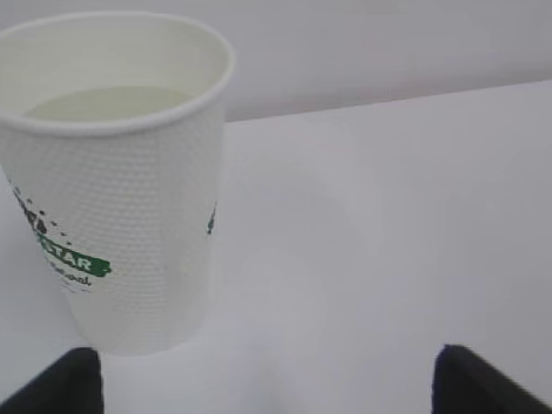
The paper cup — how wide is it in reality? Report lengths in millimeters.
=> 74 millimetres
longest dimension the paper cup
Report lengths in millimeters.
=> 116 millimetres
Checking: how far is the paper cup from my camera right now? Report lengths in millimeters.
=> 169 millimetres
